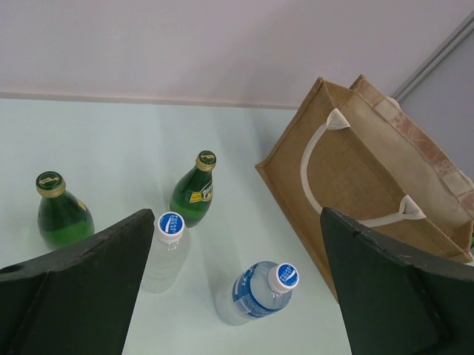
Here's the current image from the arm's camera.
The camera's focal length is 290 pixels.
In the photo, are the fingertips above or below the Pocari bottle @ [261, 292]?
In the photo, the fingertips are above the Pocari bottle @ [261, 292].

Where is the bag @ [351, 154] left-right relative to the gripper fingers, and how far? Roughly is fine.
About 18cm right.

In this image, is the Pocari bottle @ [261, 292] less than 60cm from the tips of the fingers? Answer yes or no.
yes

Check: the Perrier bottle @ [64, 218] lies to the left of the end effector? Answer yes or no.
yes

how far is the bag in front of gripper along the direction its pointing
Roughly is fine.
It's 23cm.

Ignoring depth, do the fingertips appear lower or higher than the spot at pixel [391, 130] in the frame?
In the frame, the fingertips appear lower than the spot at pixel [391, 130].

